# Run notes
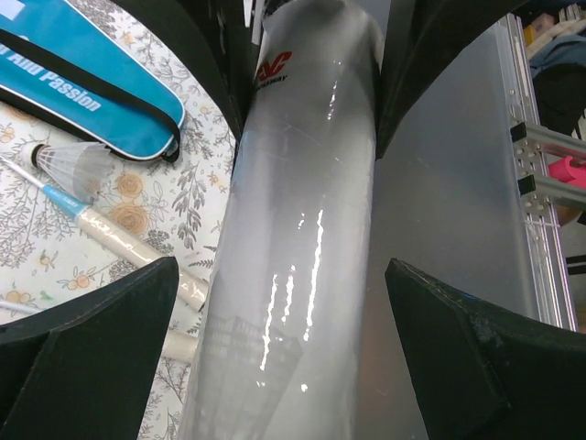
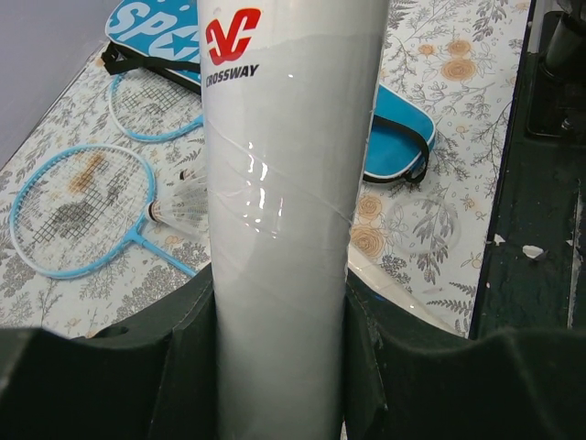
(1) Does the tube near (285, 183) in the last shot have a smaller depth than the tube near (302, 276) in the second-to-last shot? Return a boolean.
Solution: true
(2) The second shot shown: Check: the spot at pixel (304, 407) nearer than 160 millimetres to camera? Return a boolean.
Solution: true
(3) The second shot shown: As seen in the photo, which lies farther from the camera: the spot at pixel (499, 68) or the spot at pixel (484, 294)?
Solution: spot at pixel (499, 68)
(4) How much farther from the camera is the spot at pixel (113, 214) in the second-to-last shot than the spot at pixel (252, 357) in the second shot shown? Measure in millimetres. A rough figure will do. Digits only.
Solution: 299
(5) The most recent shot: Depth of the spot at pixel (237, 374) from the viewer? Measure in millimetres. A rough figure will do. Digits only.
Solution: 97
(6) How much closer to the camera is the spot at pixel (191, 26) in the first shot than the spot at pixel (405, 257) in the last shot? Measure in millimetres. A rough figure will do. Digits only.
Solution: 234
